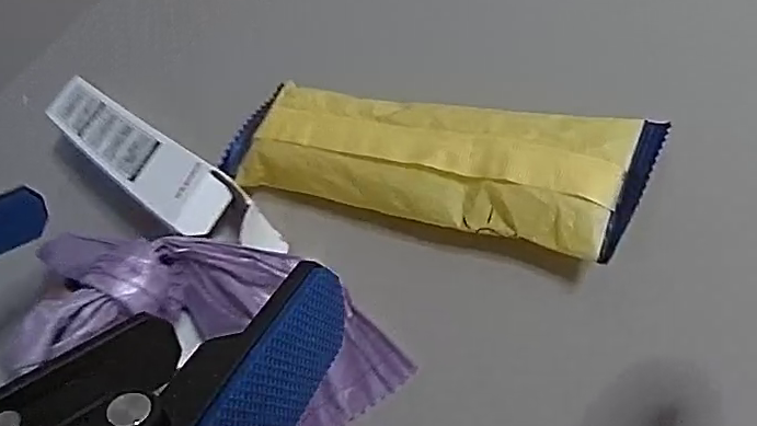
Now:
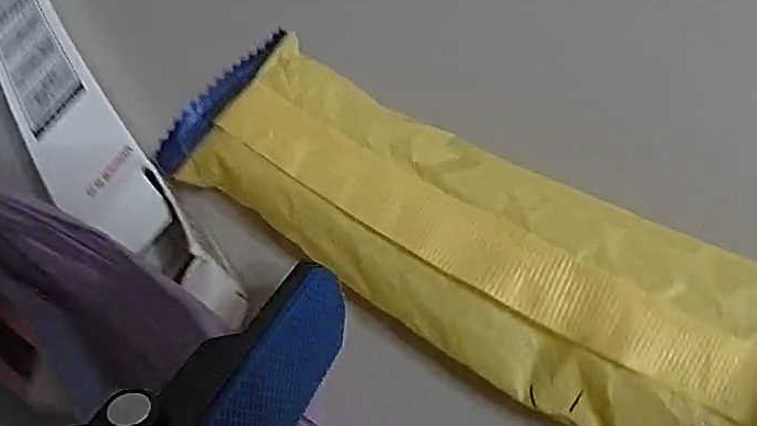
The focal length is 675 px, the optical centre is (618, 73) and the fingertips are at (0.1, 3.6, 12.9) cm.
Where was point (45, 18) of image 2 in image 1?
[119, 115]
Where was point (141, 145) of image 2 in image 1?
[207, 161]
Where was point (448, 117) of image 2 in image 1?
[393, 89]
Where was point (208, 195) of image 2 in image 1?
[256, 190]
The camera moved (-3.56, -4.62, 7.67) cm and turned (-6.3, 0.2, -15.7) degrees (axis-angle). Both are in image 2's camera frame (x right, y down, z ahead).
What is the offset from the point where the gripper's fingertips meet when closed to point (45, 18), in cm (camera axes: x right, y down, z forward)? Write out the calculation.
In image 1: (119, 115)
Lens distortion: too large to triangulate
Depth ≈ 13.6 cm
Right of the camera ≈ -15.9 cm
Down from the camera ≈ -1.5 cm
From the fingertips = (right, down, depth) - fingertips = (-15.9, -1.5, 13.6) - (0.1, 3.6, 12.9) = (-16.0, -5.1, 0.7) cm
Between the fingers? no
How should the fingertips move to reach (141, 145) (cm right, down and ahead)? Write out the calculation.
In image 1: (207, 161)
Lens distortion: too large to triangulate
Depth ≈ 14.5 cm
Right of the camera ≈ -12.6 cm
Down from the camera ≈ 1.9 cm
From the fingertips = (right, down, depth) - fingertips = (-12.6, 1.9, 14.5) - (0.1, 3.6, 12.9) = (-12.7, -1.7, 1.6) cm
Between the fingers? no
